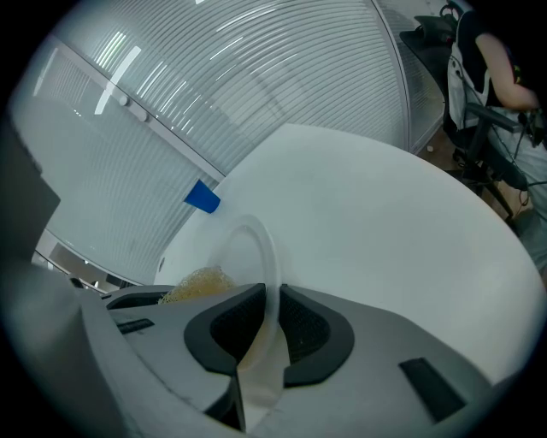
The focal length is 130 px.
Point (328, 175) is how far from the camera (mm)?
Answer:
That's 141 mm.
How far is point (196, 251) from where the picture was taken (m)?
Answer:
I'd estimate 0.262 m.
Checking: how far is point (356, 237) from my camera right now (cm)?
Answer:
It's about 9.3 cm away.
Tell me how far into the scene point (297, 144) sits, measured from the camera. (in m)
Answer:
About 0.224 m from the camera.
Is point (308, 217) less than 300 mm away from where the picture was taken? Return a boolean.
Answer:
true
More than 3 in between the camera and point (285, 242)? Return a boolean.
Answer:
true
